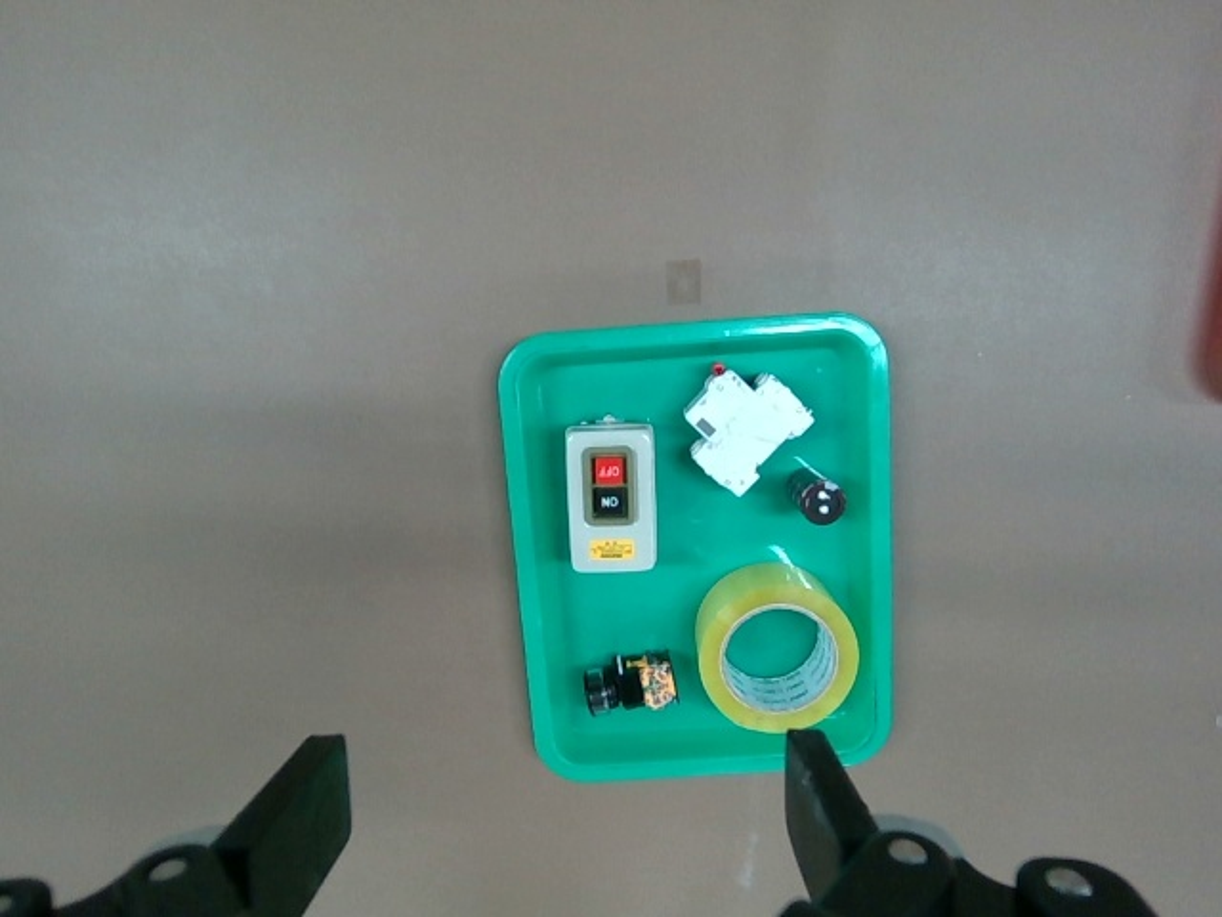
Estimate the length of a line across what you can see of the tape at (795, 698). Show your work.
Real size ≈ 10.7 cm
Edges: (699, 655), (855, 638)
Size in pixels = √((855 − 699)² + (655 − 638)²) = 157 px
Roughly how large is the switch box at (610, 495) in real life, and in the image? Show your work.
Real size ≈ 10.1 cm
Edges: (608, 421), (613, 571)
Size in pixels = √((613 − 608)² + (571 − 421)²) = 150 px
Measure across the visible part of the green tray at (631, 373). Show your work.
Real size ≈ 26.1 cm
Edges: (516, 561), (890, 535)
Size in pixels = √((890 − 516)² + (561 − 535)²) = 375 px
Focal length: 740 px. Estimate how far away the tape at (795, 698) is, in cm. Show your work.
Depth = focal length × real size ÷ size in pixels = 740 × 10.7 ÷ 157 = 50.4 cm
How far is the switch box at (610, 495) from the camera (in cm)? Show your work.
Depth = focal length × real size ÷ size in pixels = 740 × 10.1 ÷ 150 = 49.8 cm
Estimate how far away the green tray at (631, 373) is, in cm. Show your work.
Depth = focal length × real size ÷ size in pixels = 740 × 26.1 ÷ 375 = 51.5 cm
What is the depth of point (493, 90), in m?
0.492
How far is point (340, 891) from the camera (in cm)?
60.4
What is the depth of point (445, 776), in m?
0.584
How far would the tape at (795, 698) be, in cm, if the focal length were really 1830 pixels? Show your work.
Depth = focal length × real size ÷ size in pixels = 1830 × 10.7 ÷ 157 = 124.7 cm
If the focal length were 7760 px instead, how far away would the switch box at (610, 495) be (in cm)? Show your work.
Depth = focal length × real size ÷ size in pixels = 7760 × 10.1 ÷ 150 = 522.5 cm
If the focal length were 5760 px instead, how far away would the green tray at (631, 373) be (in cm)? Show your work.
Depth = focal length × real size ÷ size in pixels = 5760 × 26.1 ÷ 375 = 400.9 cm
